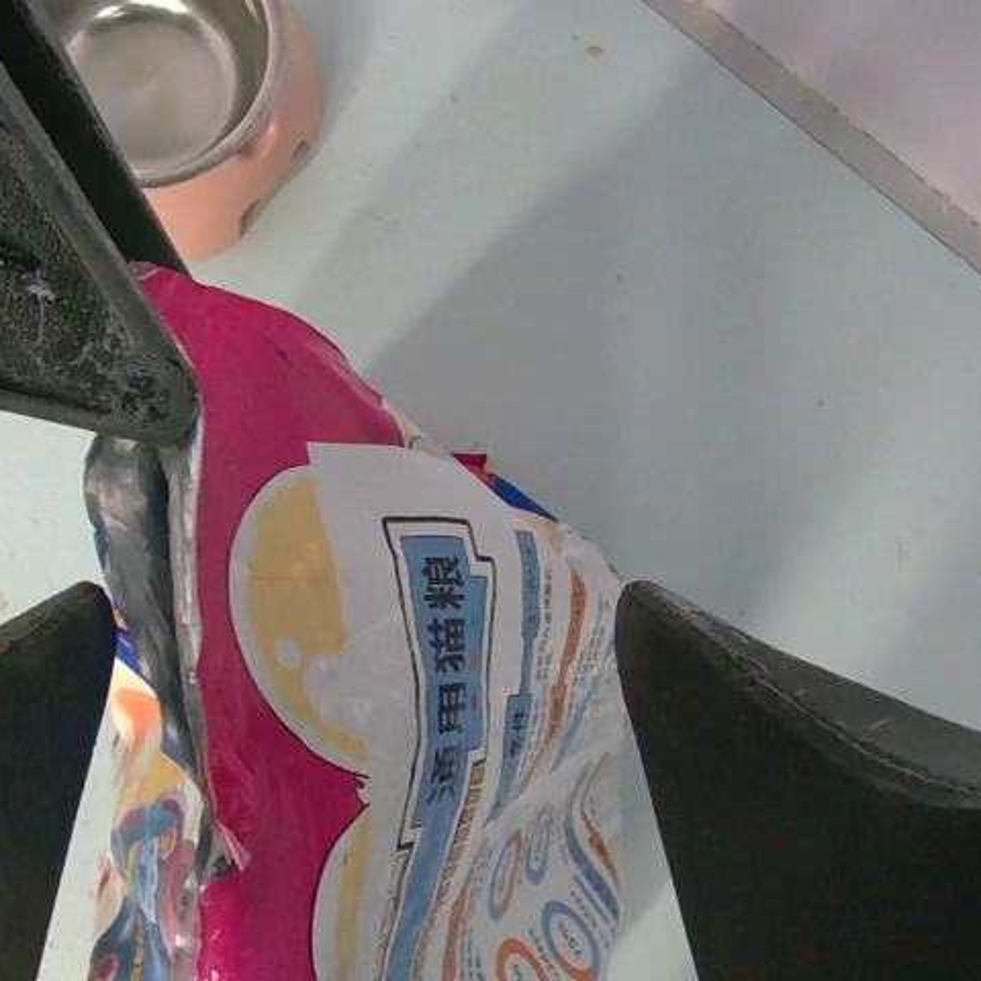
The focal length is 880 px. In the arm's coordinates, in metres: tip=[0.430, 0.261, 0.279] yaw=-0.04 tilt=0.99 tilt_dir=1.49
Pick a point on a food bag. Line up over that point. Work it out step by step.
Food bag: at (364, 704)
Spot straight below the gripper: (357, 596)
Gap right in the picture ≈ 0.002 m
Gap up in the picture ≈ -0.019 m
Picture right, in the arm's axes = (cos(yaw), sin(yaw)) = (cos(-0.04), sin(-0.04)) = (0.999, -0.040)
Picture up, in the arm's axes = (-sin(yaw), cos(yaw)) = (0.040, 0.999)
Move = gap right · picture right + gap up · picture up = 0.002 · (0.999, -0.040) + (-0.019) · (0.040, 0.999) = (0.001, -0.019) m
Target = tip + move = (0.430, 0.261) + (0.001, -0.019) = (0.431, 0.242) m
Length of the move = √(0.001² + (-0.019)²) = 0.019 m
Already lined up (within 0.02 m)? 0.019 < 0.02, so yes
